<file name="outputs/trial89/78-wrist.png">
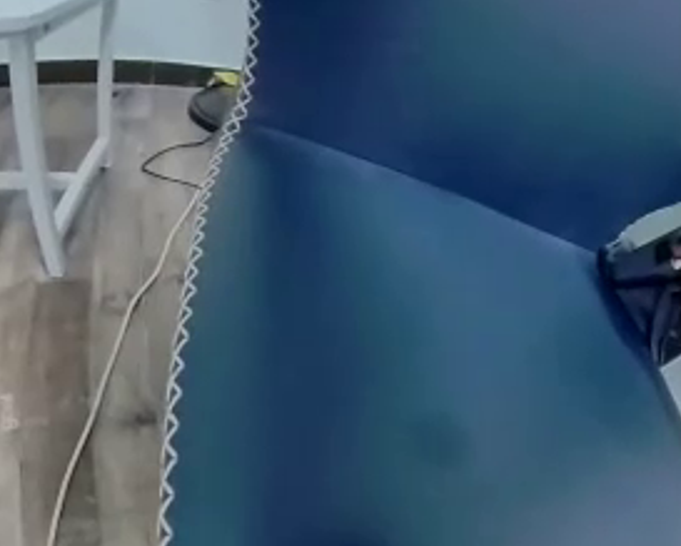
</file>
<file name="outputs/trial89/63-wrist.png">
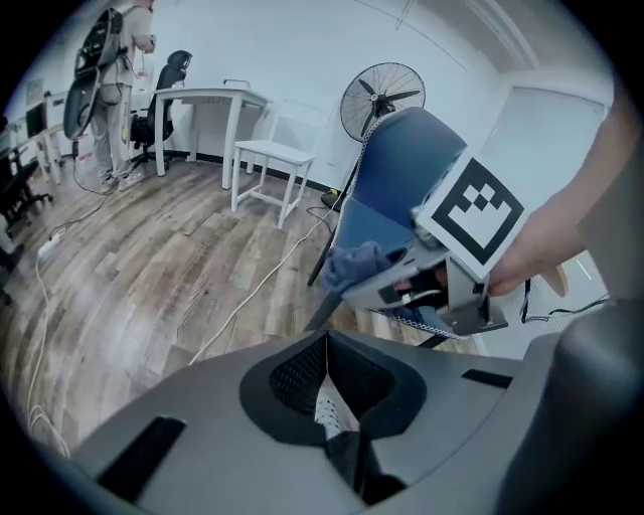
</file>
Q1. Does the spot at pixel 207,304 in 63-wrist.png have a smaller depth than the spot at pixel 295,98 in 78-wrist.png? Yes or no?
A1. no

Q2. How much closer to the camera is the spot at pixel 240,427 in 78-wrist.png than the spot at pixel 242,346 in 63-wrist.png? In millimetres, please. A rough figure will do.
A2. 309 millimetres

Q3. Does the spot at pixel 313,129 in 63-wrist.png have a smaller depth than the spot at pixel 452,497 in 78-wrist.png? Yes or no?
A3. no

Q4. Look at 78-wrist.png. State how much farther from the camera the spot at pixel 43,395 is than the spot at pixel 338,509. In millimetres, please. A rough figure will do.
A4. about 342 millimetres

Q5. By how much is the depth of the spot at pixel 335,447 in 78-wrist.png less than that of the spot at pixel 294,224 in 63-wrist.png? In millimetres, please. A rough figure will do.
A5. 889 millimetres

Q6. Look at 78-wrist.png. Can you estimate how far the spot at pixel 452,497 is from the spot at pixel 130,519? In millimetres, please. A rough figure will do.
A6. about 449 millimetres

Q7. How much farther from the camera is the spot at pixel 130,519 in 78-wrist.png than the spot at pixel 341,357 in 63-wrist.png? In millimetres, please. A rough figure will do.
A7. 285 millimetres

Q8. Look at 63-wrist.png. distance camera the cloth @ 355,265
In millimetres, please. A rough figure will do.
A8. about 179 millimetres

